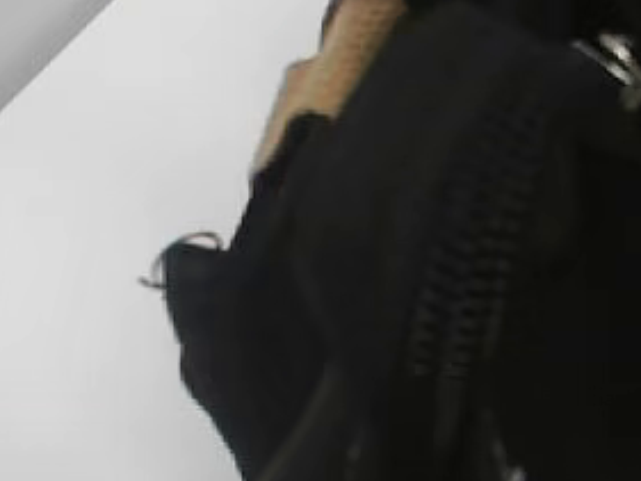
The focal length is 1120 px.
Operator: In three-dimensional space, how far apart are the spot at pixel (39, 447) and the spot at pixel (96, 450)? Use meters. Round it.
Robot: 0.02 m.
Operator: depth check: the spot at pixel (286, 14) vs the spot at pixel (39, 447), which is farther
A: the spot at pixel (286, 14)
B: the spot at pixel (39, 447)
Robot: A: the spot at pixel (286, 14)
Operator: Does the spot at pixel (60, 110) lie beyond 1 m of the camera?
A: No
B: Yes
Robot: A: No
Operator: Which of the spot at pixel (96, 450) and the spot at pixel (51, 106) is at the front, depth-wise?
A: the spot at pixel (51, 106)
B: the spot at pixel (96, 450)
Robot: B: the spot at pixel (96, 450)
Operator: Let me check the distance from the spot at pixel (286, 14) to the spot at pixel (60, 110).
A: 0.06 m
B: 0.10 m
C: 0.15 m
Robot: B: 0.10 m
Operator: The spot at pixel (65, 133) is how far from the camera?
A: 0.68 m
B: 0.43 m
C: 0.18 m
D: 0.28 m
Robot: B: 0.43 m
